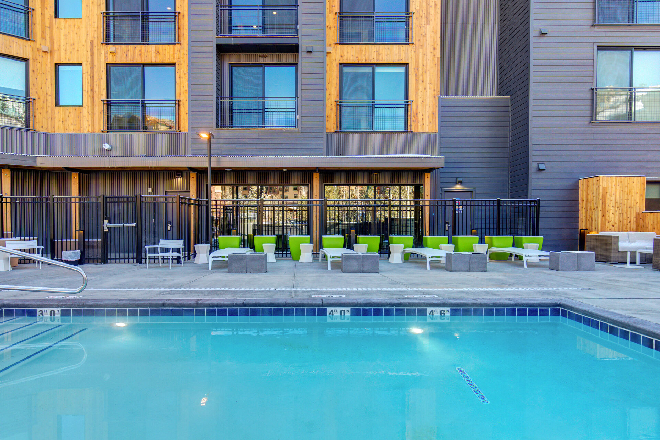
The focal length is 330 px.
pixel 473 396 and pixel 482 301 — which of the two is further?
pixel 482 301

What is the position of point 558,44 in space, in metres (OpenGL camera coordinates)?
(8.03, 6.15, -11.70)

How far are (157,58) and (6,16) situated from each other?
5.04m

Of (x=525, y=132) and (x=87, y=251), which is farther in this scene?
(x=525, y=132)

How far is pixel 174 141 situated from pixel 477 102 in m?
11.4

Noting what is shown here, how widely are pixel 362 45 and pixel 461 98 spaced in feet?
13.9

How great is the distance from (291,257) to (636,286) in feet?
26.4

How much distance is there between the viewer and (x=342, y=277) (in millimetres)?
6871

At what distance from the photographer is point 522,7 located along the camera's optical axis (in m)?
12.1

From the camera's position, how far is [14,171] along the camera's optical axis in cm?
1162

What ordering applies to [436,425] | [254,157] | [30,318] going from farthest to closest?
[254,157]
[30,318]
[436,425]

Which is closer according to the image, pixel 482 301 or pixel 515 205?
pixel 482 301

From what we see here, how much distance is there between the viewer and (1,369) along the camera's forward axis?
3270 mm

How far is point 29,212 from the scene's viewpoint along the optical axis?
1105cm

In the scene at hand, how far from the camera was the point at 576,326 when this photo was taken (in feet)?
14.1

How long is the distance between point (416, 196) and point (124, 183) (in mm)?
10928

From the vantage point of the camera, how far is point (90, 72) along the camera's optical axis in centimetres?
1180

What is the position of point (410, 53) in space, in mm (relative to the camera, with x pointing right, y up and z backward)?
(2916, 6049, -12078)

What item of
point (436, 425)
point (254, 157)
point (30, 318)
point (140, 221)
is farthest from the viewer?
point (254, 157)

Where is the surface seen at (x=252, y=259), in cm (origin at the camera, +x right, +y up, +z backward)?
(-175, -89, -751)

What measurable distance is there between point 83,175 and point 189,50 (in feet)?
19.6

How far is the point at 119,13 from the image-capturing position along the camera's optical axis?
1184cm

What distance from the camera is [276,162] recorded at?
11.1 m
